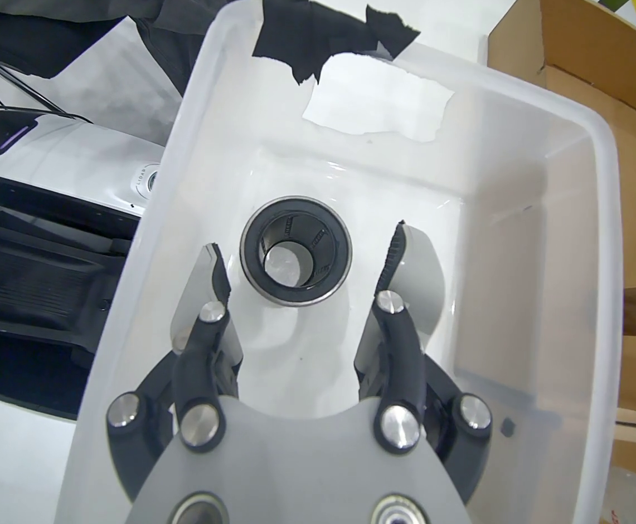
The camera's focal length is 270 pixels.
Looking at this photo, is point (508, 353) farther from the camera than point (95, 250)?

No.

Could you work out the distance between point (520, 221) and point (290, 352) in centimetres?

Approximately 17.2 centimeters.

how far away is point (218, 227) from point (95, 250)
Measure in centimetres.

That's roughly 49.3 centimeters.

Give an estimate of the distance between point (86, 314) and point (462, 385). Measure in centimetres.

Estimated: 57.0 centimeters.

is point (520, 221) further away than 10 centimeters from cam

Yes.

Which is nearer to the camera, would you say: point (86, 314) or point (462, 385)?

Point (462, 385) is closer to the camera.

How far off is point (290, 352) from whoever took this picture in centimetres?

Looks like 18.5 centimeters.

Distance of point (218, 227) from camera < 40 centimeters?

Yes.

